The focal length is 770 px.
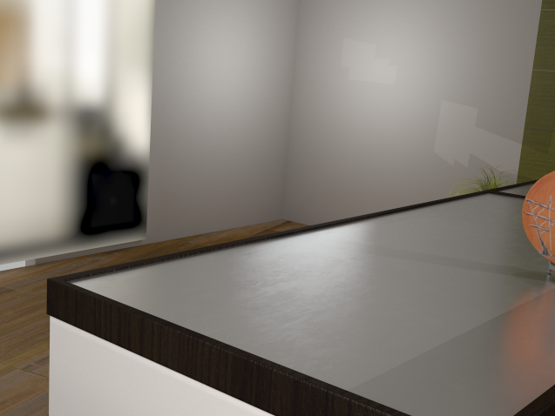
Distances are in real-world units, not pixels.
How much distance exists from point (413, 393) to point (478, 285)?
0.48 metres

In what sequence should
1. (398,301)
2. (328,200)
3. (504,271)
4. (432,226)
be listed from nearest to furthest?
(398,301), (504,271), (432,226), (328,200)

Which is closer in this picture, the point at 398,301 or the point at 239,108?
the point at 398,301

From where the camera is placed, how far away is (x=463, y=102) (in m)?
5.98

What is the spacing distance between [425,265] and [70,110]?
4.17m

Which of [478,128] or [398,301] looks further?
[478,128]

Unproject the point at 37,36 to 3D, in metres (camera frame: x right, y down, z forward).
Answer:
(-1.51, -1.08, 4.82)

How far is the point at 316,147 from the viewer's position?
688 centimetres

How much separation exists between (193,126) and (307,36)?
4.80ft

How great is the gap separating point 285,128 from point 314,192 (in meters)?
0.64

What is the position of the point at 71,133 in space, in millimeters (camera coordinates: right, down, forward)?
(-1384, -501, 5153)

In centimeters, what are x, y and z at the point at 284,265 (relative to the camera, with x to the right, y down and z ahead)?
(1, 9, 127)

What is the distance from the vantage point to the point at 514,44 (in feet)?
18.7

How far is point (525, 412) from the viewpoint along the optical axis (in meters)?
0.78

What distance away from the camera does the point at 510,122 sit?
227 inches

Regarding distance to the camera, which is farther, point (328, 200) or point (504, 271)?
point (328, 200)

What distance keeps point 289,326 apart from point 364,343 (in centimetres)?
10

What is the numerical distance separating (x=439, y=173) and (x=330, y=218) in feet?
3.70

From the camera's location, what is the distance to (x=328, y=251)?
54.8 inches

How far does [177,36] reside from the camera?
227 inches

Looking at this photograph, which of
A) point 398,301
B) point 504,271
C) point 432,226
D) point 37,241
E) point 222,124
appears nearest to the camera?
point 398,301

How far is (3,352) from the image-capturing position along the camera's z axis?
143 inches

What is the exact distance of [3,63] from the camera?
466 centimetres
